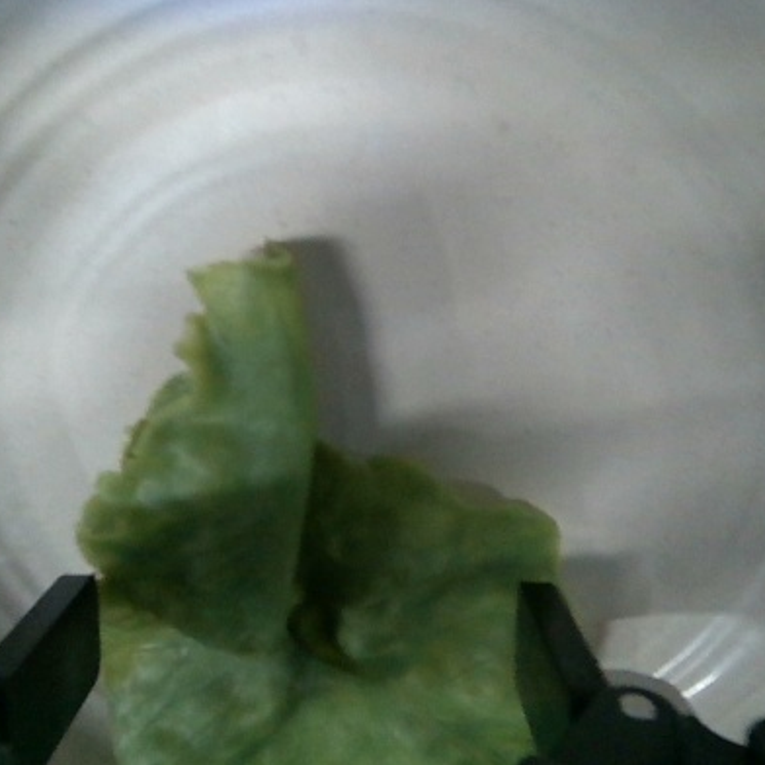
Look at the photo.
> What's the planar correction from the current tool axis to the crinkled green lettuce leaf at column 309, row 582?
Right: 2 mm and up: 18 mm
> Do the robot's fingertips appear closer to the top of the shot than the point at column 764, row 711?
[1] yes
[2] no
1
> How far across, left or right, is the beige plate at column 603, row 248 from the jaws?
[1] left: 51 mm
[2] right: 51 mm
2
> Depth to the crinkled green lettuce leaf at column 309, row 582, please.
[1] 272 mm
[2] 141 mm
2
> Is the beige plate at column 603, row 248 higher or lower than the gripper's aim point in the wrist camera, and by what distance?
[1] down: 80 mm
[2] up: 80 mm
2
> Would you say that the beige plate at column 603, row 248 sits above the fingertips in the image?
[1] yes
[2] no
1
